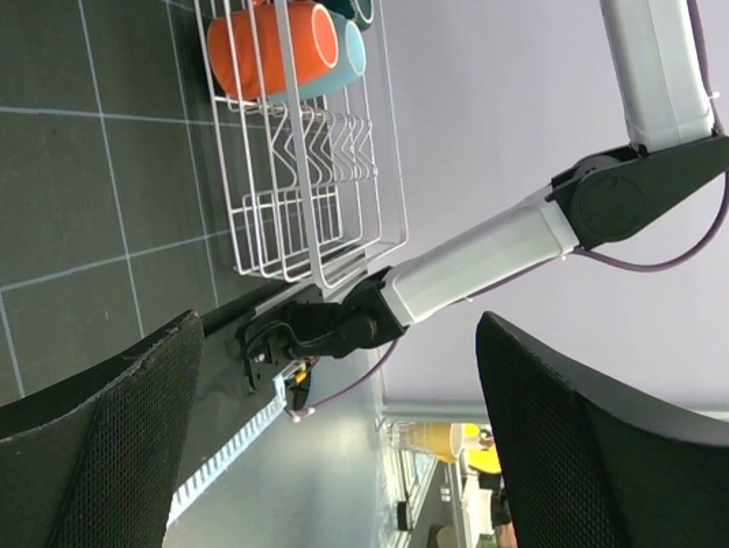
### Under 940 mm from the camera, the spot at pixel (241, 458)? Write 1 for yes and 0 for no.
1

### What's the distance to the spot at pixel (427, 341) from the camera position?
912 mm

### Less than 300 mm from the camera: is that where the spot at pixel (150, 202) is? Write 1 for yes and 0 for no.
0

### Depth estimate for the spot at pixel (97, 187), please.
385 mm

